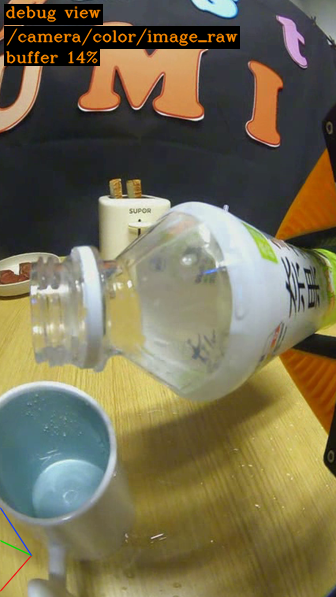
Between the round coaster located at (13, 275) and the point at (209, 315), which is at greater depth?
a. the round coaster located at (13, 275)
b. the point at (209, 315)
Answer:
a
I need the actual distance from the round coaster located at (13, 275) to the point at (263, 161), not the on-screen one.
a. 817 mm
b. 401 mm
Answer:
a
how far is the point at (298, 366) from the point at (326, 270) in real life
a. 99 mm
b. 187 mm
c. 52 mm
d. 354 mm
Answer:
c
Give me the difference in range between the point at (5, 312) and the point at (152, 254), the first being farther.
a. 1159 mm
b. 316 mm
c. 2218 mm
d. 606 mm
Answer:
b
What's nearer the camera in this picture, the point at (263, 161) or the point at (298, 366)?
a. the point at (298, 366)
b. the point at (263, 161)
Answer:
a
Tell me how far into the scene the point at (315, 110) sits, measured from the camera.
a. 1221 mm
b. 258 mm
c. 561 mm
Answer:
c
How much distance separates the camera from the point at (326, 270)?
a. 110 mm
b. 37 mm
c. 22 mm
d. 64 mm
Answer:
a
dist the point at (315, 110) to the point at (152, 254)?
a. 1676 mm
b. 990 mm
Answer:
b
